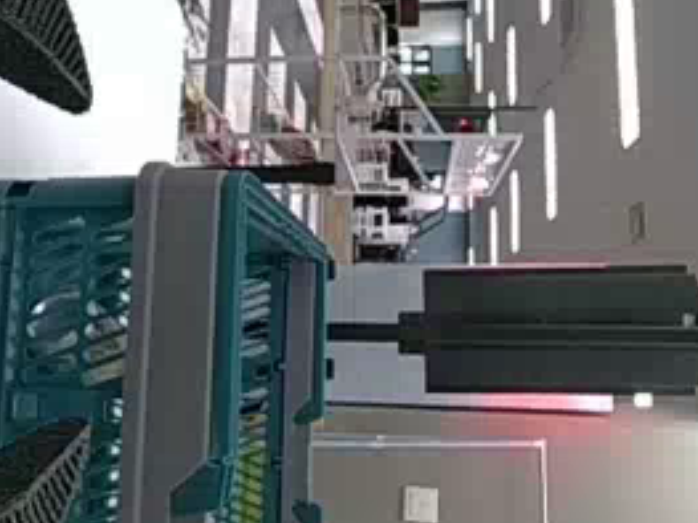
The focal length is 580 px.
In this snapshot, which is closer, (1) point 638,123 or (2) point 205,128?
(2) point 205,128

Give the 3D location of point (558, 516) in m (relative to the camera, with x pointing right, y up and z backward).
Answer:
(0.759, -0.927, -2.108)

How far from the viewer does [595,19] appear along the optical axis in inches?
209.09

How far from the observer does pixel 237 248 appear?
30.8cm

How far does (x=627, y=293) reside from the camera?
1529mm

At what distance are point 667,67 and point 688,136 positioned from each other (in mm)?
628

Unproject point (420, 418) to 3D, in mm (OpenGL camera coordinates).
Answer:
(272, -604, -2225)

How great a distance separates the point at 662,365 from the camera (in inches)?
58.89

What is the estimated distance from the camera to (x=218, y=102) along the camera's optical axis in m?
3.361

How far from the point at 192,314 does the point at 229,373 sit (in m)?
0.036

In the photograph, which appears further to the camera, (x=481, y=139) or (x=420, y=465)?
(x=420, y=465)

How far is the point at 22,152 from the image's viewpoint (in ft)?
1.624

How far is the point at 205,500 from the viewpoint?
28.2 cm

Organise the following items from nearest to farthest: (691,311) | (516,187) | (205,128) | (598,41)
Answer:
1. (691,311)
2. (205,128)
3. (598,41)
4. (516,187)

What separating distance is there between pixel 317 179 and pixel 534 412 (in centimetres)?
120.2

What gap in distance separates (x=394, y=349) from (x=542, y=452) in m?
0.647

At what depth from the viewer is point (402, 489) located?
86.12 inches

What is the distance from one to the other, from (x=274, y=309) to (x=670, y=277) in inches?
52.67

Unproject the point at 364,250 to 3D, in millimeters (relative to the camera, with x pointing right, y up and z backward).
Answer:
(175, 123, -6751)

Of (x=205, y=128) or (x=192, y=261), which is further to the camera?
(x=205, y=128)

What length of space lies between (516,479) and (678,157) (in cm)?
247.5

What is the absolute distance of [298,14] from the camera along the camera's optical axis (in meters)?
5.414

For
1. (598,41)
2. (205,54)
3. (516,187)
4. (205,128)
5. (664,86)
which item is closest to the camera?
(205,128)
